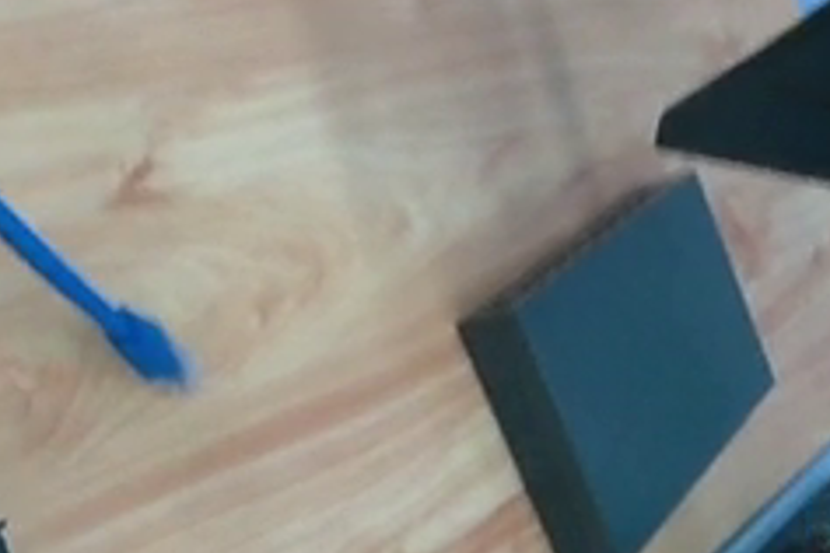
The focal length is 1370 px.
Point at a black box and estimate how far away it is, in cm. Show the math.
Location: (621, 365)
Endpoints: (574, 245), (682, 499)
Span in pixels = √((682 - 574)² + (499 - 245)²) = 276 px
True span ≈ 10.3 cm
Distance from the camera = focal length × true span / span in pixels = 1370 × 10.3 / 276 = 51.1 cm
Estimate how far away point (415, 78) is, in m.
0.47
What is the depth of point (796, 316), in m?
0.68
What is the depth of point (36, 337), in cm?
33.3
